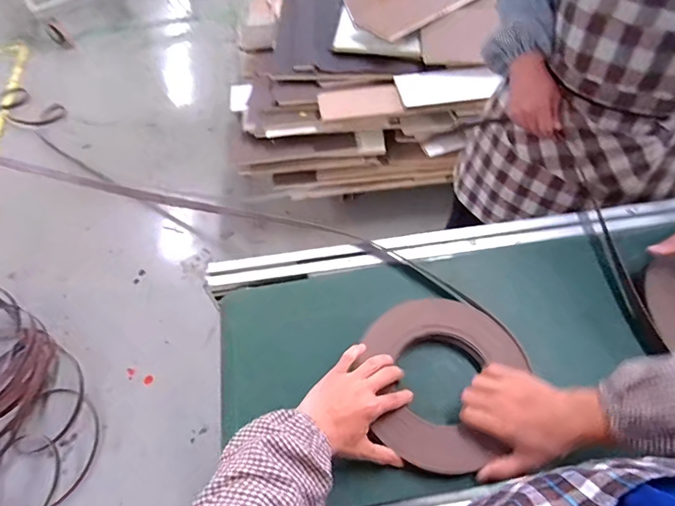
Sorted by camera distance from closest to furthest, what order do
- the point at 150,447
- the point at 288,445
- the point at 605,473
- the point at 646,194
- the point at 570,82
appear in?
the point at 605,473 → the point at 288,445 → the point at 570,82 → the point at 646,194 → the point at 150,447

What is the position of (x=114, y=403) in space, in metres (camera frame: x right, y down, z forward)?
(-0.743, 0.499, 1.468)

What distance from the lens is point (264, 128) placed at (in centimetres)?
154.2

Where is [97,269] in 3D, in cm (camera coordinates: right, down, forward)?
(-99.3, 7.0, 182.8)

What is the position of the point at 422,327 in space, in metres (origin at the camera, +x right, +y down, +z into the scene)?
(0.111, 0.097, 0.574)

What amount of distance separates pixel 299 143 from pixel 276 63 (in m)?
0.32

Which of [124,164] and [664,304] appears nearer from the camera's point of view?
[664,304]

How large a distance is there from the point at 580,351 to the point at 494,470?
0.675 feet

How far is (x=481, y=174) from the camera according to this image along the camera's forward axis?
1.03 metres

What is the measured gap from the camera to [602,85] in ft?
2.42

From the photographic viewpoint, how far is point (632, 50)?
0.69 m

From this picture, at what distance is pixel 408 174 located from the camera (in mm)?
1734

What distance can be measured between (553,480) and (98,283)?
1.85m

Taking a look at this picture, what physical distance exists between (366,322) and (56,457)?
129.4 cm

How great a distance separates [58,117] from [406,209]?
6.193 ft

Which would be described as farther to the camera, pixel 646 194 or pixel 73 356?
pixel 73 356

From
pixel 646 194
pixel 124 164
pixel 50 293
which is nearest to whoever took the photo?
pixel 646 194

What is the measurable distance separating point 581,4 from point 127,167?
1997mm

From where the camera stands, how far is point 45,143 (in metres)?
2.29

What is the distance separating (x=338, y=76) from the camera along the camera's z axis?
5.247 feet

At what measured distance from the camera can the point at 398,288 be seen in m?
0.64

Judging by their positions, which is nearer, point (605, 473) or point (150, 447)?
point (605, 473)

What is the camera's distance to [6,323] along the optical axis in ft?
5.29
